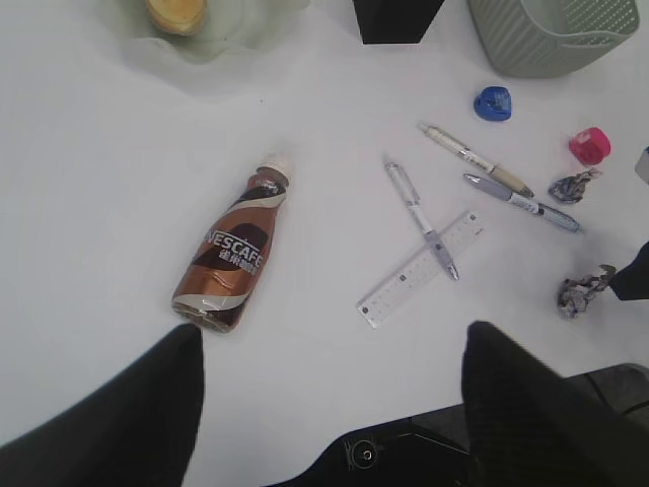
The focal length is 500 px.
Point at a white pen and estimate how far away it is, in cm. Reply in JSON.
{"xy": [398, 175], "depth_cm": 51.9}
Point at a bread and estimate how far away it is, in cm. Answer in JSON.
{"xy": [181, 17], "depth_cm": 47.1}
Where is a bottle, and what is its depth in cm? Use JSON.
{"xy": [221, 276], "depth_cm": 40.0}
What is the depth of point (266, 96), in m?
0.523
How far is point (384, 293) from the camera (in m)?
0.484
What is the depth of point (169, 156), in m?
0.480
